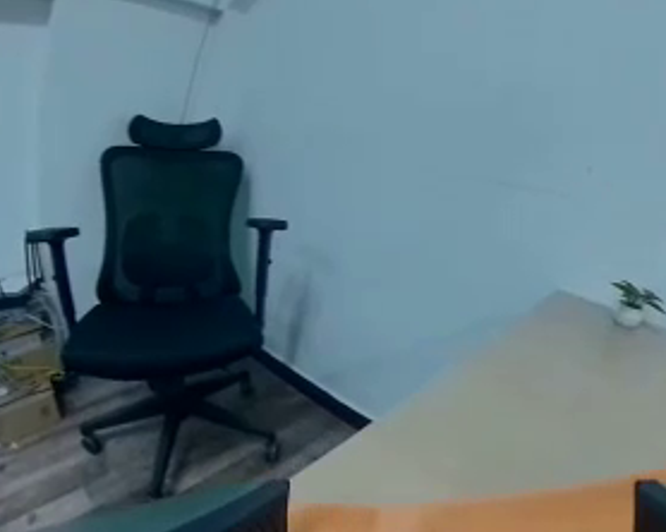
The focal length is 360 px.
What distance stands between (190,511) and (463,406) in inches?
10.38

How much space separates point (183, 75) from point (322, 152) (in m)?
0.763

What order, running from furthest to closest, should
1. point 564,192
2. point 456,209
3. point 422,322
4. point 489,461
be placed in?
point 422,322 > point 456,209 > point 564,192 > point 489,461

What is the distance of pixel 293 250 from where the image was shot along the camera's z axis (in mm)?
1394

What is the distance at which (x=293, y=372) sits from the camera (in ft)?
4.874

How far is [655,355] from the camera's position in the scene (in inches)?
16.06

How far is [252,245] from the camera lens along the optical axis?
1.562m

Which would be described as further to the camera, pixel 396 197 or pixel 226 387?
pixel 226 387

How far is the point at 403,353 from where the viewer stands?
1075 mm

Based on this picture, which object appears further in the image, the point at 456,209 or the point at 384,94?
the point at 384,94

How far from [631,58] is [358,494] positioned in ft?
2.977

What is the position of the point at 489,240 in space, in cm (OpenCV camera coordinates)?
(37.8, -7.0, 83.4)

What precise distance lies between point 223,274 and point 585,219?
1177 mm

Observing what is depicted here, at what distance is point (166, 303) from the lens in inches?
49.30

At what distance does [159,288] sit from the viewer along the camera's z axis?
4.270 ft

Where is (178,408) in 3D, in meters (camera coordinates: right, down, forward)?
(-0.506, 0.427, 1.126)

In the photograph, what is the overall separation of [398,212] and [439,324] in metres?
0.342

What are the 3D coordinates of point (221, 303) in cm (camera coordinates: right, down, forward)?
(-37.4, 11.8, 125.7)

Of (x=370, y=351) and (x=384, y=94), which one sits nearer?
(x=384, y=94)

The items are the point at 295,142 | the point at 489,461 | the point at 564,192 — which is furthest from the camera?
the point at 295,142

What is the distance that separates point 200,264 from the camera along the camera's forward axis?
134.8cm

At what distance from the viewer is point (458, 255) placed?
90.2 cm

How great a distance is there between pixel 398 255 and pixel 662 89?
787mm
